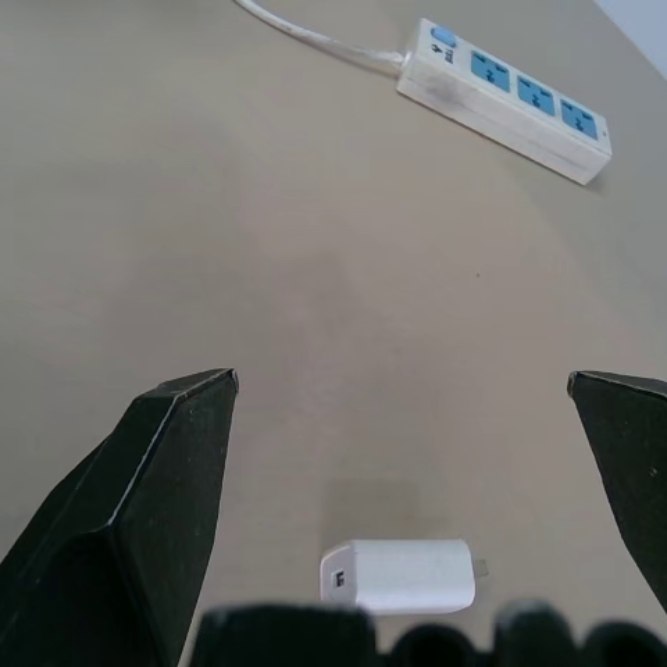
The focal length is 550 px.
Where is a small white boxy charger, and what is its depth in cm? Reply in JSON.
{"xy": [392, 577], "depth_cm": 19.0}
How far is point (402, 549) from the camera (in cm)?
19.7
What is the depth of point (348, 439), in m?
0.24
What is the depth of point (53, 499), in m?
0.06
